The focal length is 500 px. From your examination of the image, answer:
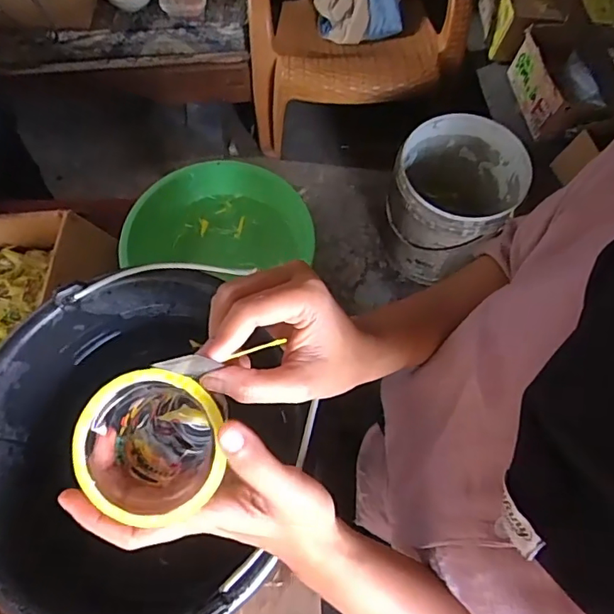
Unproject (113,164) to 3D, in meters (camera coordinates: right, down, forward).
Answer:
(-0.604, -0.445, 1.568)

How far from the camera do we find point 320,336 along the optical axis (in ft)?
0.860

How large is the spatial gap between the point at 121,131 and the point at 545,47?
118.1cm

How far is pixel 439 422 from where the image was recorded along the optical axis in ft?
1.060

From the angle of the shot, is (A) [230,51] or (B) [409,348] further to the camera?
(A) [230,51]

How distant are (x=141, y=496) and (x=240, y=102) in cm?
139.7

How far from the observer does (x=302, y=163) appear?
1604 mm

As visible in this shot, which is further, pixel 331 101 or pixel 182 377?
pixel 331 101

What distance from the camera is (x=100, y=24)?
50.70 inches

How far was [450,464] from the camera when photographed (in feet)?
0.994

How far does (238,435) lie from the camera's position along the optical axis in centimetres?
22.6

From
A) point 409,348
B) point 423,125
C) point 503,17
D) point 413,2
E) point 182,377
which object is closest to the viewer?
point 182,377

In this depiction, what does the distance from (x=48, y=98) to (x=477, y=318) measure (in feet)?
4.784

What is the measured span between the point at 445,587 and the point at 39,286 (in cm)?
57.3

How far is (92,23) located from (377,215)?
0.909 metres

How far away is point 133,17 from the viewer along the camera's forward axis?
4.332ft

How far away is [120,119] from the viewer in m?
1.479

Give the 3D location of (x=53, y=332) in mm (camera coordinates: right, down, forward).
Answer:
(-218, 22, 432)

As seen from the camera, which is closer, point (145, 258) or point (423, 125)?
point (145, 258)

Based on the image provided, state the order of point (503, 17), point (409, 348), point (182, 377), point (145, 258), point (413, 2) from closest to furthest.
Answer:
point (182, 377)
point (409, 348)
point (145, 258)
point (503, 17)
point (413, 2)

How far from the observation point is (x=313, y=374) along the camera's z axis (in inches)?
10.32

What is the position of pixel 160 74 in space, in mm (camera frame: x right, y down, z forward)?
(-403, -638, 1377)

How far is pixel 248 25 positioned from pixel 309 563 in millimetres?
1331
